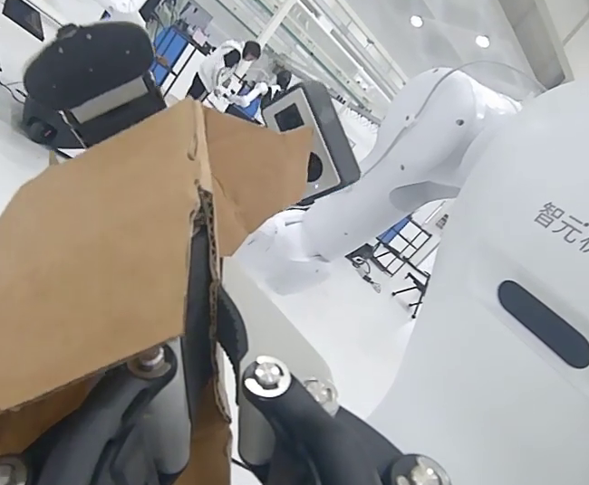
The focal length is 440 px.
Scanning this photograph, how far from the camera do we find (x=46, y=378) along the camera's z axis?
66 mm

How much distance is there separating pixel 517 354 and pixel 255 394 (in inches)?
10.61

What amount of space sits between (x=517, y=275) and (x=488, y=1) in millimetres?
6874

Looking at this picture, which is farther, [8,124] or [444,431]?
[8,124]

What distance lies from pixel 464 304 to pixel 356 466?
0.291 metres

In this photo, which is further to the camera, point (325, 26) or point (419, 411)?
point (325, 26)

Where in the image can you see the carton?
(72, 271)

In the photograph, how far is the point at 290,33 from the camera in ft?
20.839

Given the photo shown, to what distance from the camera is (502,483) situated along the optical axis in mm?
316

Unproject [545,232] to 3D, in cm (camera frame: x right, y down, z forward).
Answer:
(14.7, -0.5, 28.6)

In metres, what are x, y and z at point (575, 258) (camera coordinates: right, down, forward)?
(0.155, 0.009, 0.268)

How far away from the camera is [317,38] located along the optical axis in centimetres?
641.7

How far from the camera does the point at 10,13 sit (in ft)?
6.175

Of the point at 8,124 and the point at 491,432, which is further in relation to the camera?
the point at 8,124

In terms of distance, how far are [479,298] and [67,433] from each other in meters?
0.310

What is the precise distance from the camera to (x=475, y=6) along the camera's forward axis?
19.903ft

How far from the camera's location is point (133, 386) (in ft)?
0.262

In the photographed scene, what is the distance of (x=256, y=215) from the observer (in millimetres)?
181
